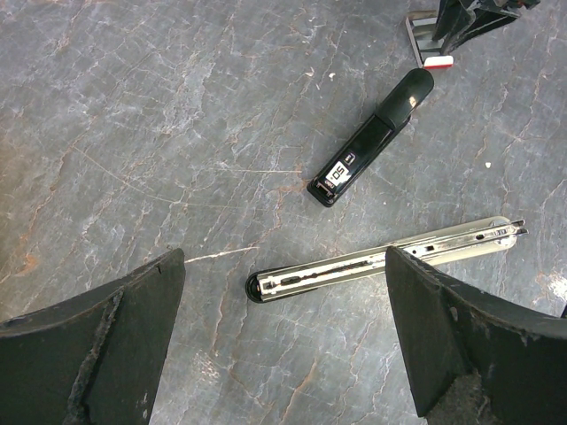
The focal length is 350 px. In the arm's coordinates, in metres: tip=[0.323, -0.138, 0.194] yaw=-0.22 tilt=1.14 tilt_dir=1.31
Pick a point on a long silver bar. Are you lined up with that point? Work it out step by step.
Long silver bar: pixel (494, 234)
Going straight down, the gripper lands at: (267, 283)
Offset right in the image ≈ 0.223 m
Offset up in the image ≈ 0.050 m
Image right, in the arm's axes = (cos(yaw), sin(yaw)) = (cos(-0.22), sin(-0.22)) = (0.976, -0.218)
Image up, in the arm's axes = (-sin(yaw), cos(yaw)) = (0.218, 0.976)
Move = offset right × image right + offset up × image up = 0.223 × (0.976, -0.218) + 0.050 × (0.218, 0.976) = (0.229, 0.000) m
Target = tip + move = (0.323, -0.138) + (0.229, 0.000) = (0.552, -0.138) m
Distance to move = √(0.229² + 0.000²) = 0.229 m
Lined up (within 0.02 m)? 0.229 ≥ 0.02, so no
